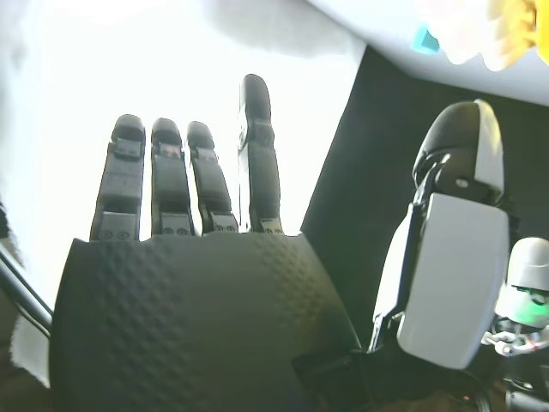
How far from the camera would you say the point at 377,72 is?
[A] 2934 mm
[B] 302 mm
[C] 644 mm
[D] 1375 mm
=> C
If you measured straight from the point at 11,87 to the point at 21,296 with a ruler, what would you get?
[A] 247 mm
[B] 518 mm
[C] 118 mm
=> A
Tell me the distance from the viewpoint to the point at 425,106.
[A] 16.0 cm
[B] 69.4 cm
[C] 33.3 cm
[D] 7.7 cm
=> B
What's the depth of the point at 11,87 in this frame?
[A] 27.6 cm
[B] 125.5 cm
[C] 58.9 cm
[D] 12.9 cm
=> A
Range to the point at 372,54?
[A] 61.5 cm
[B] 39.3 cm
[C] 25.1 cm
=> A
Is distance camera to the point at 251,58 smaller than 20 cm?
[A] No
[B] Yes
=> A
